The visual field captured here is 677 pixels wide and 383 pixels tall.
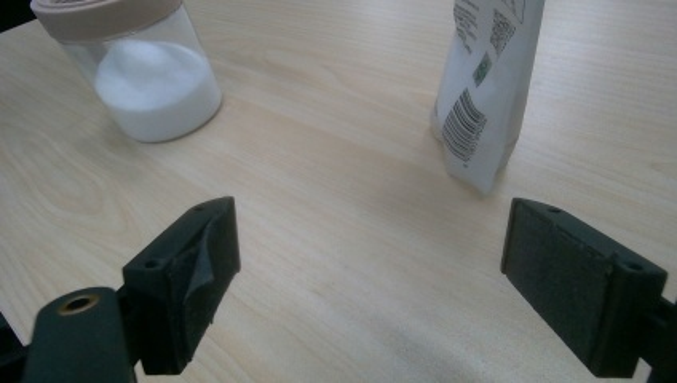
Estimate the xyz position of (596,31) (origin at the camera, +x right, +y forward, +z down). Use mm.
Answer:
(210, 280, -130)

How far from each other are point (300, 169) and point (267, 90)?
0.337 feet

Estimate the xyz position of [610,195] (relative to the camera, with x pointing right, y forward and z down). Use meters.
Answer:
(0.135, 0.170, 0.002)

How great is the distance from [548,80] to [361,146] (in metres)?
0.143

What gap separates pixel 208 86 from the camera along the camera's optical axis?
25.3 centimetres

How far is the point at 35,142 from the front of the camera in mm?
268

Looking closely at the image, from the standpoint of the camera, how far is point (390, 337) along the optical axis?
13.8cm

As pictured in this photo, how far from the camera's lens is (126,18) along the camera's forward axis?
190 millimetres

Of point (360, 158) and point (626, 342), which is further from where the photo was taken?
point (360, 158)

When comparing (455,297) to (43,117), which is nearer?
(455,297)

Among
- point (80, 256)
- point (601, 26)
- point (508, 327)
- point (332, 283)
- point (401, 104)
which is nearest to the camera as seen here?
point (508, 327)

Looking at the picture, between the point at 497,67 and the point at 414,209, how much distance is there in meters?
0.076

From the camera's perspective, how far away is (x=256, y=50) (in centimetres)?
33.2

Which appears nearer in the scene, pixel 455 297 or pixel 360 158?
pixel 455 297

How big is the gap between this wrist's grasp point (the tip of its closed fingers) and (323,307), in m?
0.060

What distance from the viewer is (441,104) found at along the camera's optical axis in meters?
0.188

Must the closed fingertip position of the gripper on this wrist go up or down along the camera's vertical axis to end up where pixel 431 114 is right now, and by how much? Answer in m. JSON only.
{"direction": "up", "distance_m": 0.053}

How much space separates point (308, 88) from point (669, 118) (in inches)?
9.10

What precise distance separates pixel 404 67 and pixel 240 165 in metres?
0.152

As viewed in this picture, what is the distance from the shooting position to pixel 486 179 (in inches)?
6.66

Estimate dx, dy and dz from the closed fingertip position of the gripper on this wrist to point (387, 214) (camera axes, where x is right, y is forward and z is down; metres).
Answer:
(0.017, 0.068, 0.006)

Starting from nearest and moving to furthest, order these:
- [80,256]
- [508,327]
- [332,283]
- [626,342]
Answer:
[626,342], [508,327], [332,283], [80,256]

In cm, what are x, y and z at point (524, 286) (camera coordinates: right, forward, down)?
(4.8, 8.8, 2.4)

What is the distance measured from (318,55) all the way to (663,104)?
24.7 centimetres

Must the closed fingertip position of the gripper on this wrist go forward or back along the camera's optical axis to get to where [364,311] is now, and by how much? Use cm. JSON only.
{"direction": "forward", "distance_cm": 3.4}

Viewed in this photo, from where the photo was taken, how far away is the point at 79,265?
18.3 cm

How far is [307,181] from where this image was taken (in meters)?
0.204
